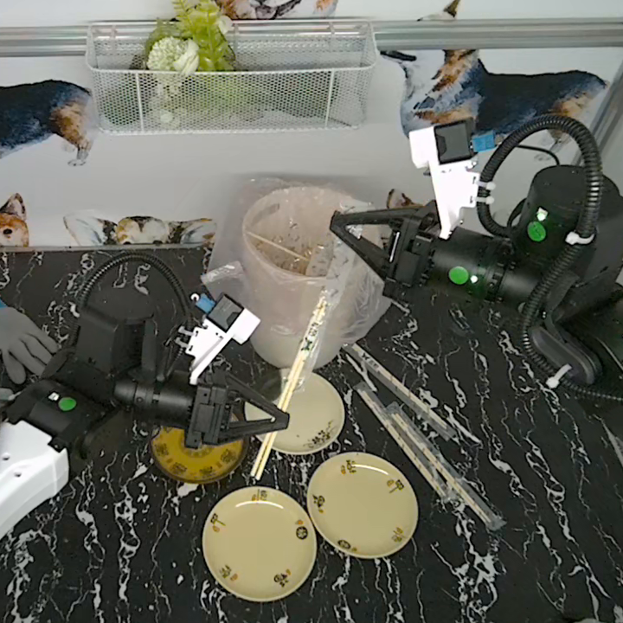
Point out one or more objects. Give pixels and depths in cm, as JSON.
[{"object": "artificial fern with flower", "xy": [192, 64], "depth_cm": 83.1}]
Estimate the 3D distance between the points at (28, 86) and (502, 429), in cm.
91.4
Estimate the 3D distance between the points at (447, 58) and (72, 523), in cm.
90.2
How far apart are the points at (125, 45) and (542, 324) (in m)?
0.700
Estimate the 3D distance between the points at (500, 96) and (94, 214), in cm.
74.8
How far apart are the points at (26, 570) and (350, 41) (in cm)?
86.2
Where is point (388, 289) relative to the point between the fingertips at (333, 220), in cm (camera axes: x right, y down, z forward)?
3.6, 6.6, -5.7
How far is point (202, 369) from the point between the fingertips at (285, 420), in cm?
10.4
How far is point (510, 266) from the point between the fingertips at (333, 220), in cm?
16.1
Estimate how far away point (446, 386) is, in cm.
104.6
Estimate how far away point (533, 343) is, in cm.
47.9
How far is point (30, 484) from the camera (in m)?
0.516
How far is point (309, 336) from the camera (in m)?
0.647
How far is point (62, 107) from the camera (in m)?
1.063
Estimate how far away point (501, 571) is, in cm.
85.5
